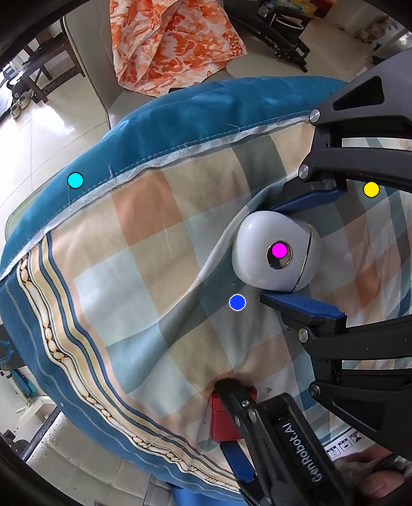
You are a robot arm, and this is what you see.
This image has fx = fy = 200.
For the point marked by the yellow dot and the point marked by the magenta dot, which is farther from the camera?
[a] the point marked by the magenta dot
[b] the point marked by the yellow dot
[b]
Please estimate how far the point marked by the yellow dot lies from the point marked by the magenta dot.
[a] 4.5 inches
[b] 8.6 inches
[a]
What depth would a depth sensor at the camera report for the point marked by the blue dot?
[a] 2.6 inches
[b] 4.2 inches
[b]
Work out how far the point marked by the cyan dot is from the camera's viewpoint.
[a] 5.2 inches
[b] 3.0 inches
[b]
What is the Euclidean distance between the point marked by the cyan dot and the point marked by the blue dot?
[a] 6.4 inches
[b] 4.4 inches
[b]
